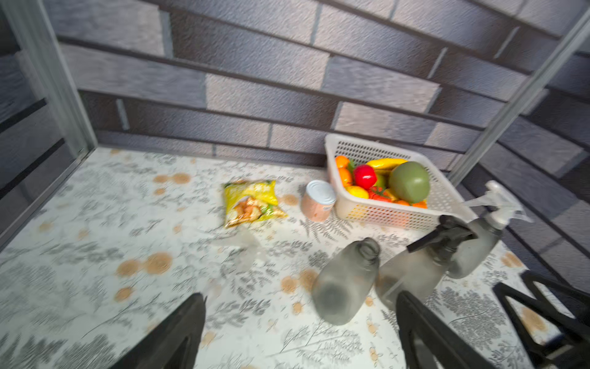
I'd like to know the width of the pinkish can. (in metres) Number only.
0.070
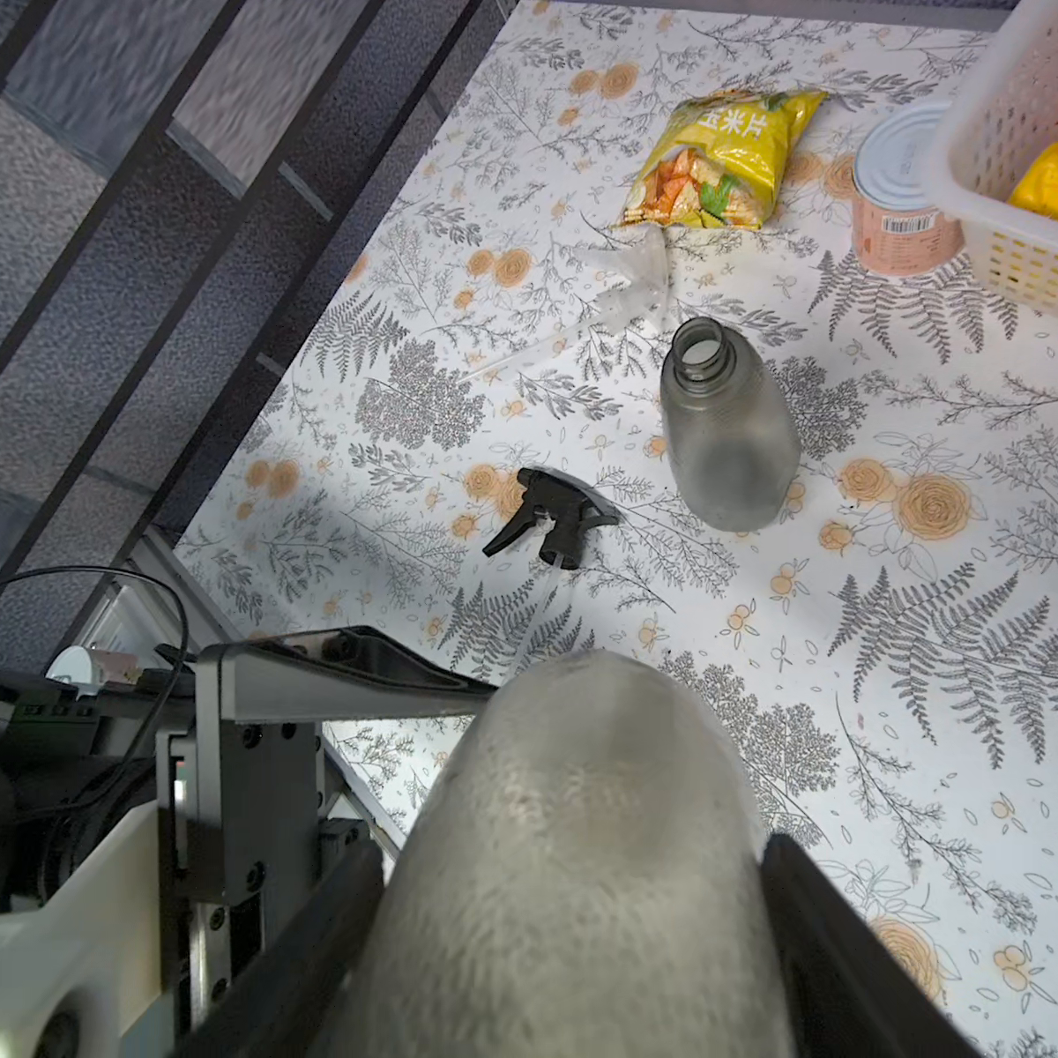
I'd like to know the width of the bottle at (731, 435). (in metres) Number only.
0.067
